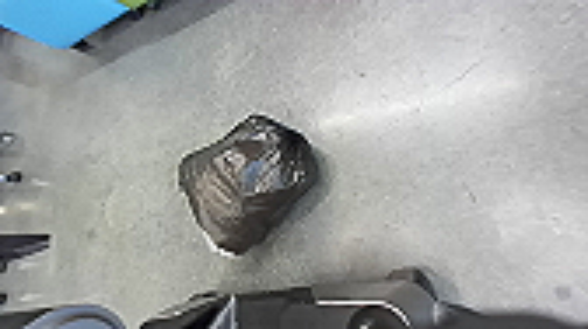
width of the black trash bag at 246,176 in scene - 33.3 cm
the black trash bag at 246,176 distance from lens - 73.6 cm
